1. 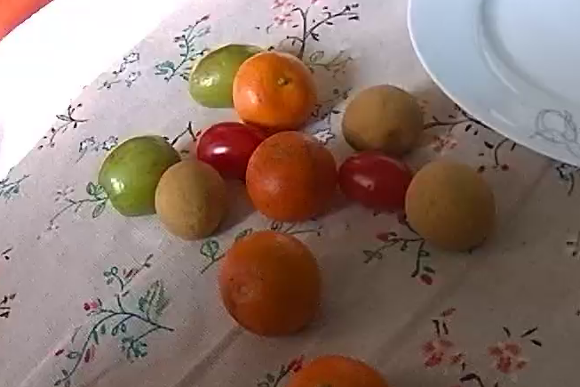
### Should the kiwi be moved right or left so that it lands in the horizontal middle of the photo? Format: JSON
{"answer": "left"}

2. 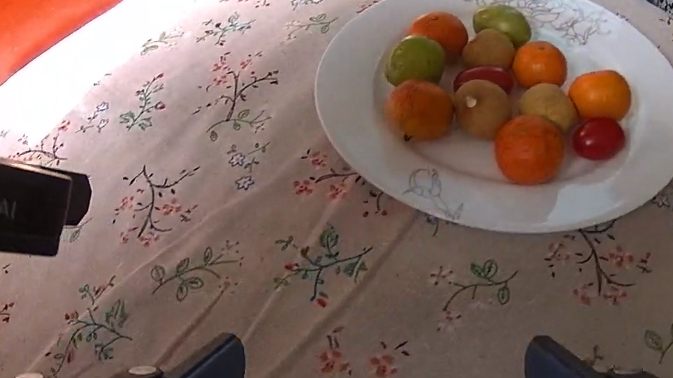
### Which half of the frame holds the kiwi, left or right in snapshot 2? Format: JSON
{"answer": "right"}

